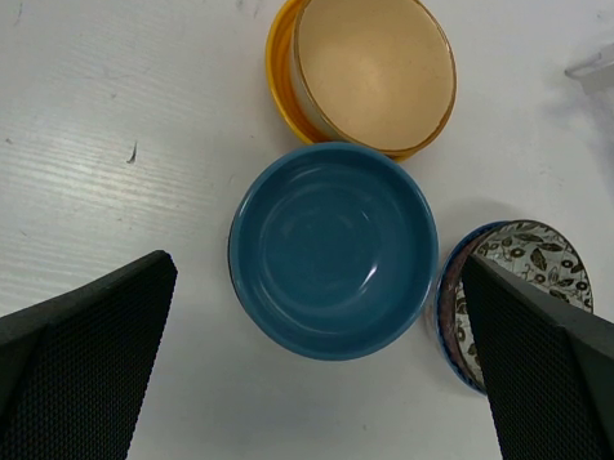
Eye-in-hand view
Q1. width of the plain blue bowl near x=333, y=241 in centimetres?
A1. 11.6 cm

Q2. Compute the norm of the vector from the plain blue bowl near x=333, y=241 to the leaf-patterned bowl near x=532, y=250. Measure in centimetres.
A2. 14.7 cm

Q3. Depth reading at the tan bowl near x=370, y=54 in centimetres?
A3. 35.0 cm

